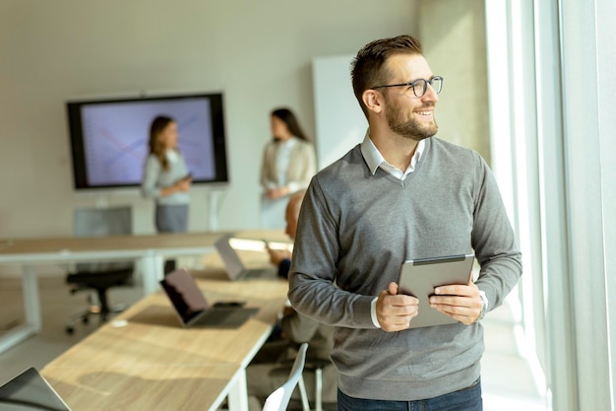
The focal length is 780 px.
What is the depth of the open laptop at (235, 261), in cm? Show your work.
Edge pixels: (222, 236), (273, 278)
True size ≈ 37.7 cm
Size in pixels = √((273 - 222)² + (278 - 236)²) = 66 px
Distance from the camera = focal length · true size / size in pixels = 780 · 37.7 / 66 = 445.5 cm
